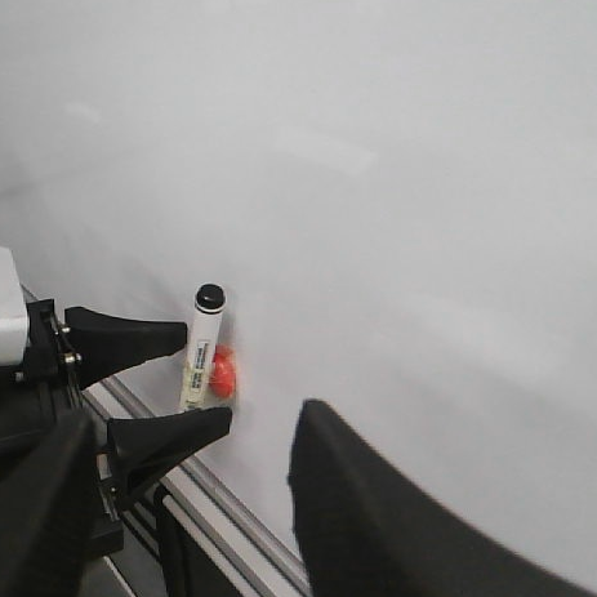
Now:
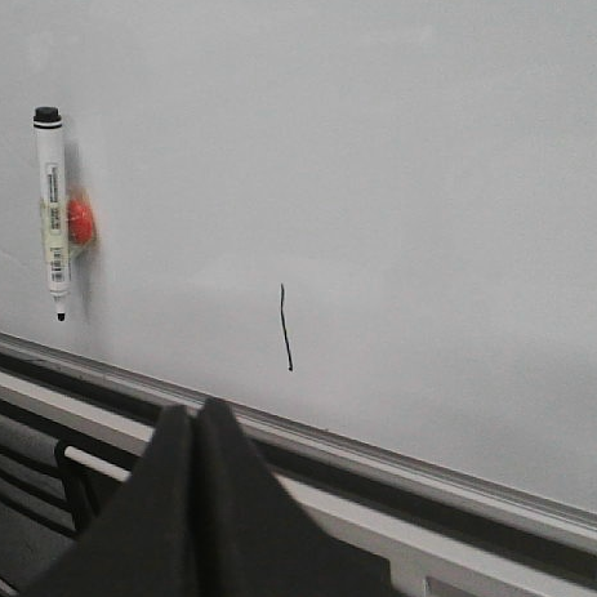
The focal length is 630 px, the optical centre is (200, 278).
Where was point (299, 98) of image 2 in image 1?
[509, 445]
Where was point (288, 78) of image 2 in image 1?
[501, 419]
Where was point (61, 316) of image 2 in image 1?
hidden
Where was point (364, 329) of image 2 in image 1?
out of view
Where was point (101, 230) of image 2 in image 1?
[241, 390]
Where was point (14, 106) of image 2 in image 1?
[177, 242]
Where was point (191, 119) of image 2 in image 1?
[368, 376]
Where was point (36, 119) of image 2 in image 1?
[199, 302]
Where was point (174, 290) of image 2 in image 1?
hidden
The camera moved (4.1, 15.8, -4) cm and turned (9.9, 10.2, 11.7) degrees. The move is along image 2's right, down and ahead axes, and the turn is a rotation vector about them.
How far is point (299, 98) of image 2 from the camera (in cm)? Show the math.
Match in image 1: (509, 445)
Lens distortion: small
With the camera's turn undone = (509, 445) rotated by (-9.9, -10.2, -11.7) degrees = (429, 495)
Parallax in y = 495 − 98 = 397 px
Pixels from centre = 495 − 278 = 217 px
Depth = (focal length × move down − pixels from centre × move ahead) ÷ parallax = (630 × 15.8 − 217 × (-4)) ÷ 397 = (9954 − (-868)) ÷ 397 = 10822 ÷ 397 = 27.3 cm
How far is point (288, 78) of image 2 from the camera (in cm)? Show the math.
Match in image 1: (501, 419)
Lens distortion: small
With the camera's turn undone = (501, 419) rotated by (-9.9, -10.2, -11.7) degrees = (415, 471)
Parallax in y = 471 − 78 = 393 px
Pixels from centre = 471 − 278 = 193 px
Depth = (focal length × move down − pixels from centre × move ahead) ÷ parallax = (630 × 15.8 − 193 × (-4)) ÷ 393 = (9954 − (-772)) ÷ 393 = 10726 ÷ 393 = 27.3 cm
